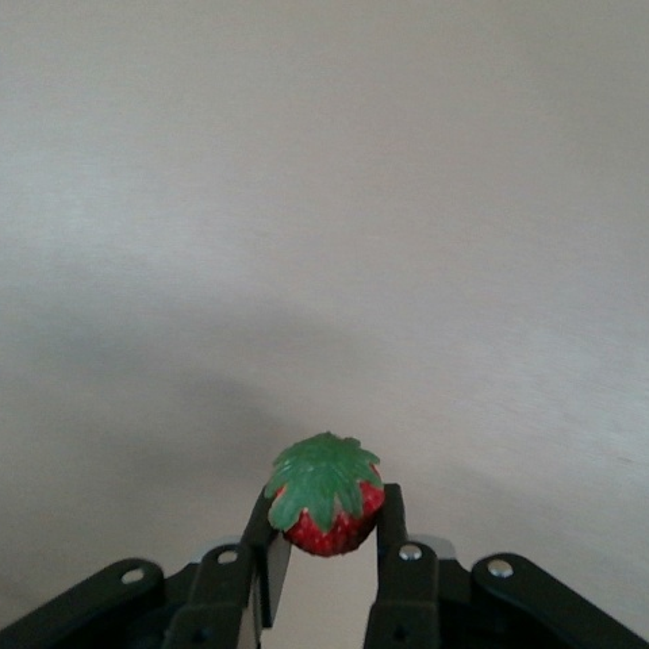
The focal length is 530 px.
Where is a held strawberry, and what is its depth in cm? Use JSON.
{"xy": [325, 496], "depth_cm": 13.6}
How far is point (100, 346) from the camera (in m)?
0.25
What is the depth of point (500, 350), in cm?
23.9
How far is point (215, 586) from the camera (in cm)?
10.8
